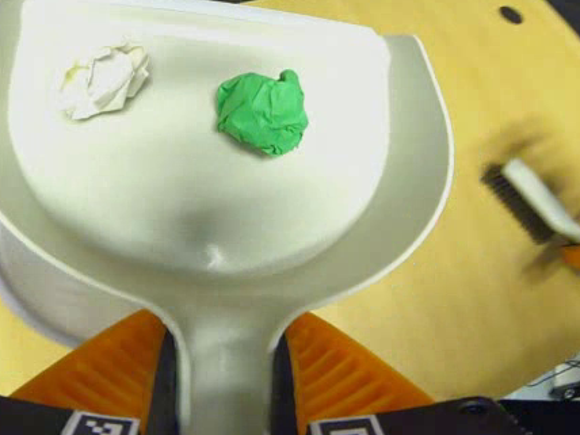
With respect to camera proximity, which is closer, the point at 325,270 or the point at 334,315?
the point at 325,270

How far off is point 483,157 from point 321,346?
502 mm

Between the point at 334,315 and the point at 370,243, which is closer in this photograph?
the point at 370,243

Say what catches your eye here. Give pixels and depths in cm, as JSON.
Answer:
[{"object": "counter", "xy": [503, 285], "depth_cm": 46.7}, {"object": "dustpan", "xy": [191, 176], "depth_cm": 16.5}]

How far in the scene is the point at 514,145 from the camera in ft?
1.801

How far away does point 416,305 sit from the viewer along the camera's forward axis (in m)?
0.456

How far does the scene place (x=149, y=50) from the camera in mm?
164

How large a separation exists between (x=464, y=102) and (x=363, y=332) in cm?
38.0

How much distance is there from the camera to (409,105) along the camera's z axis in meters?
0.185

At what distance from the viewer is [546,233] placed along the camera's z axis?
49.6 cm

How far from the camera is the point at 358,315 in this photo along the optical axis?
44.9cm

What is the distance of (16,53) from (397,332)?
437mm

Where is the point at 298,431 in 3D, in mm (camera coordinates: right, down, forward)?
(4, 53, 83)

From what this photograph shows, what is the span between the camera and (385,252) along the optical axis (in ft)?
0.502

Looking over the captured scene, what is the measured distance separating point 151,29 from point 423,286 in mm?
409

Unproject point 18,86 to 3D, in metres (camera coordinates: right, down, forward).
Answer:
(-0.109, -0.056, 0.141)

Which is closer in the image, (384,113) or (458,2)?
(384,113)

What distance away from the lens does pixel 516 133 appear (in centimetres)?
55.8
